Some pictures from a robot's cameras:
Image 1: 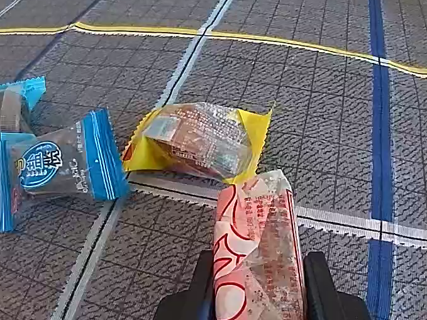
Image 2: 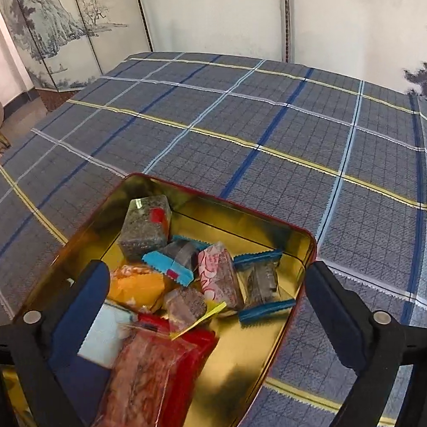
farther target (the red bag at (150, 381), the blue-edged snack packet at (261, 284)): blue-edged snack packet
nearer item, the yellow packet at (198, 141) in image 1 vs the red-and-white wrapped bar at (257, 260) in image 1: red-and-white wrapped bar
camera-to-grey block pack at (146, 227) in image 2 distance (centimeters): 20.9
